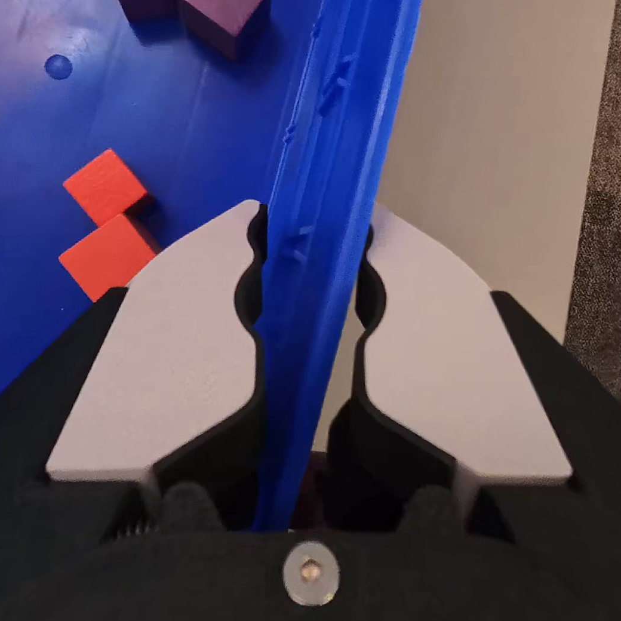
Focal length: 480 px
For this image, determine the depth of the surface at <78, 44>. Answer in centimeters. 17.2
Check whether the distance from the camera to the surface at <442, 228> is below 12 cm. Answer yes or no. no
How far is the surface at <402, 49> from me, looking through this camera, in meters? 0.095
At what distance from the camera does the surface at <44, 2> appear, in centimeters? 16.8
